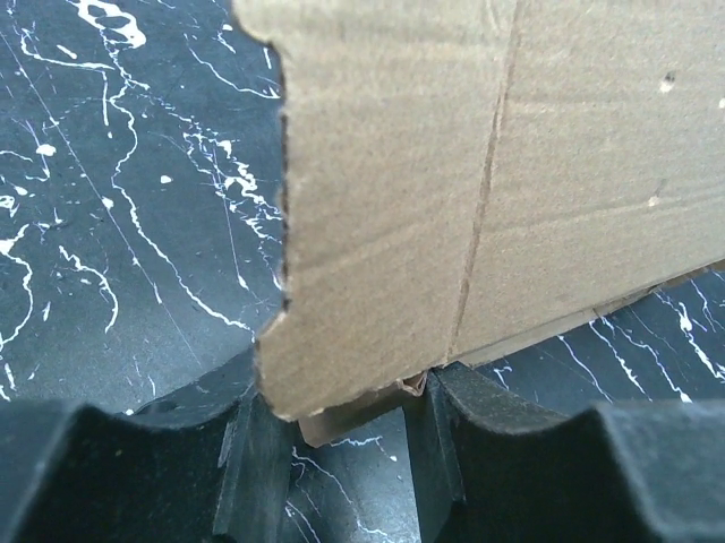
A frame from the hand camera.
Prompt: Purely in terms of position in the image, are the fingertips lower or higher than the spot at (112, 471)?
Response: higher

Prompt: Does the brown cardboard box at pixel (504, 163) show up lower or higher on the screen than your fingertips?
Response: higher

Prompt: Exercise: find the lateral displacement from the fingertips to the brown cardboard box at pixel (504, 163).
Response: 28 mm right

